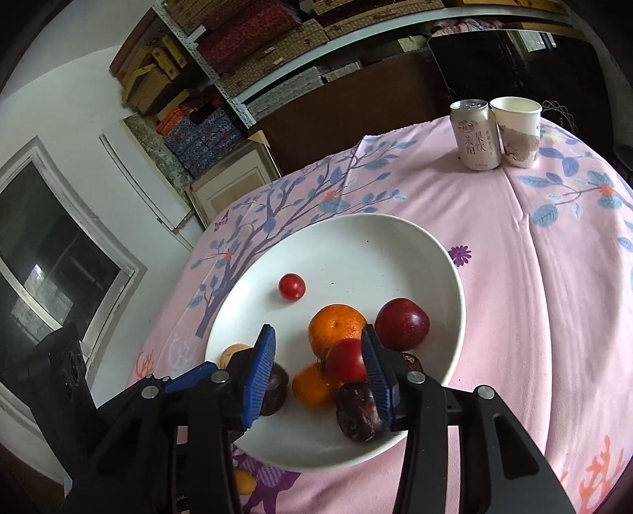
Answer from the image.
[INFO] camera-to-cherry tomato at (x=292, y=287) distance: 9.8 inches.
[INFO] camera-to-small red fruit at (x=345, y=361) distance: 5.3 inches.
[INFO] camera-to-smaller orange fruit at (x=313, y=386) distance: 6.1 inches.
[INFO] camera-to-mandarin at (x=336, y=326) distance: 6.6 inches.
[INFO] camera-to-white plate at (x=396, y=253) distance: 9.0 inches.
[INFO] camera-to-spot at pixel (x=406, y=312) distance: 6.0 inches.
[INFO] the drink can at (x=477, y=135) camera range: 8.5 inches.
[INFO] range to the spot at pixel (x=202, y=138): 46.0 inches.
